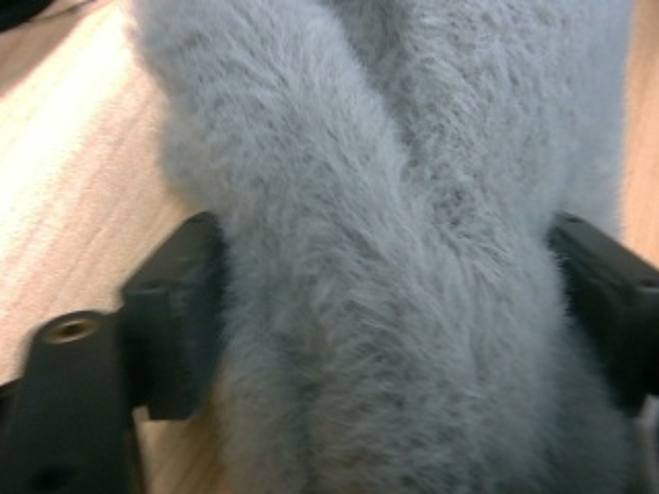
[request] Distance of the fuzzy fabric near (388, 256) from the lens? Roughly is fine.
[reply] 8 cm.
[request] What's the distance between the point at (95, 210) and the fuzzy fabric near (388, 256)? Roughly is fine.
[reply] 7 cm.
[request] Tell me the distance between the point at (99, 52) and the point at (169, 97). Roughly is fine.
[reply] 3 cm.
[request] From the camera's point of view, which is nearer: the point at (528, 264) or the point at (99, 52)?
[reply] The point at (528, 264).
[request] need distance the point at (491, 167) to the point at (291, 120)
Roughly is fine.
[reply] 4 cm.
[request] Estimate how far from the lens the point at (291, 120) is. Roughly is fine.
[reply] 9 cm.
[request] Estimate how far from the lens the point at (491, 167) is. Roughly is fine.
[reply] 9 cm.
[request] How far from the camera would you say the point at (169, 97) is? Roughly is fine.
[reply] 10 cm.
